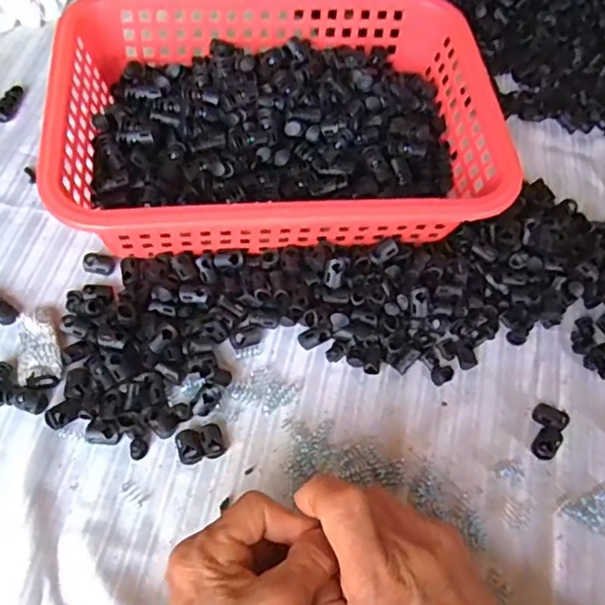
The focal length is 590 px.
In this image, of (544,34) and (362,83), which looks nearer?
(362,83)

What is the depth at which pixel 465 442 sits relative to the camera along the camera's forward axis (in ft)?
1.230

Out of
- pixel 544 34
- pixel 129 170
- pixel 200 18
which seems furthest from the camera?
pixel 544 34

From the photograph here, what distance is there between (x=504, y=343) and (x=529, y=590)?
0.509 feet

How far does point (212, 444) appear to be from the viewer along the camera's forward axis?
0.355 m

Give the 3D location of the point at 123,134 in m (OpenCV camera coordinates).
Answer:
(-0.123, -0.115, 0.406)

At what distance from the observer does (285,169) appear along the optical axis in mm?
421

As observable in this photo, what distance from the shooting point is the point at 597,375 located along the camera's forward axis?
409mm

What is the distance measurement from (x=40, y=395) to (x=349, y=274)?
21.4cm

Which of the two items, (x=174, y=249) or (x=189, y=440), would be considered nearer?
(x=189, y=440)

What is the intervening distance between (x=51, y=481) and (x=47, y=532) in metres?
0.029

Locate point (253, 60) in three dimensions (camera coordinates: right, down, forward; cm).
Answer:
(-3.6, -17.9, 44.7)

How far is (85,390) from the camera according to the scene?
0.362 m

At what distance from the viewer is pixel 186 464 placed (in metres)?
0.352

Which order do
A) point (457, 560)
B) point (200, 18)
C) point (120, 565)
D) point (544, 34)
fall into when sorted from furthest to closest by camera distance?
1. point (544, 34)
2. point (200, 18)
3. point (120, 565)
4. point (457, 560)

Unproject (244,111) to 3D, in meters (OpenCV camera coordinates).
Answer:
(-0.041, -0.135, 0.425)

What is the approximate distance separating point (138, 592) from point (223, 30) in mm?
395

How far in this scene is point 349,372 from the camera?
394mm

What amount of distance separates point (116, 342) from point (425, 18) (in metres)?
0.336

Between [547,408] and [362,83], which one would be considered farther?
[362,83]

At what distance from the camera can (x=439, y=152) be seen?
44.3cm

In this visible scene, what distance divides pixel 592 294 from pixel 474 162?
4.89 inches

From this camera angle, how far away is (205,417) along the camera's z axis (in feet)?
1.203
